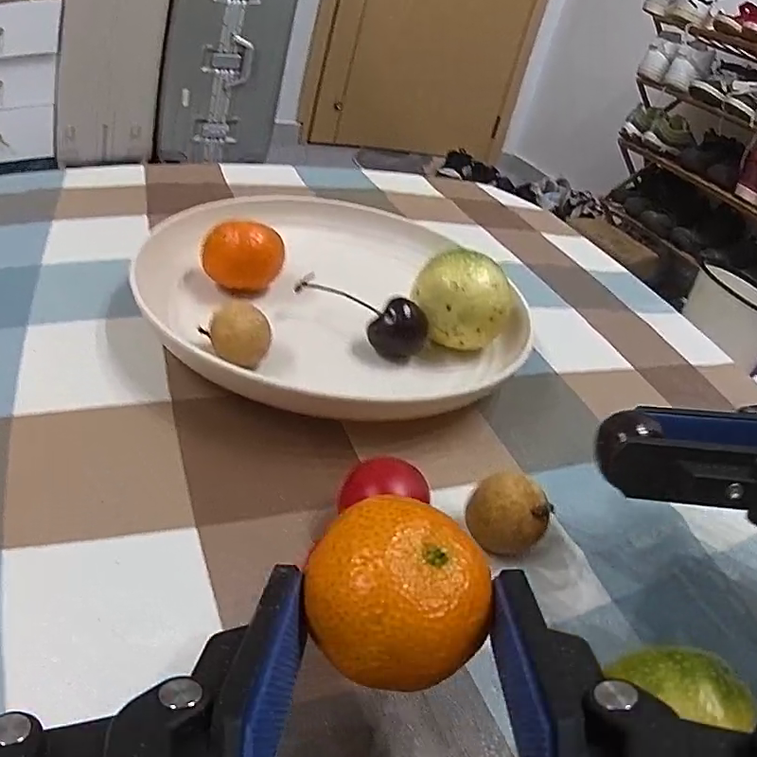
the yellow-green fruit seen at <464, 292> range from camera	257 millimetres
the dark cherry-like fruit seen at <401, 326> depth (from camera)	260 millimetres
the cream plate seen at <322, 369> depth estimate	256 millimetres
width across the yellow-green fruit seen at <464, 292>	42 millimetres
